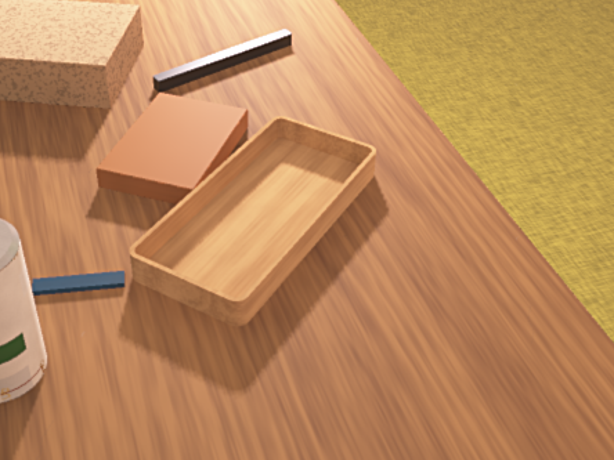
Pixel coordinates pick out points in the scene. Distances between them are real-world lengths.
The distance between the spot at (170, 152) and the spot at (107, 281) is 156 millimetres.
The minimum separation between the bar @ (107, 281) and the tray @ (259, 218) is 6 millimetres.
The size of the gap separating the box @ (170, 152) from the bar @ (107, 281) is 95 millimetres.
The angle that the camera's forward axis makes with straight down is 49 deg.
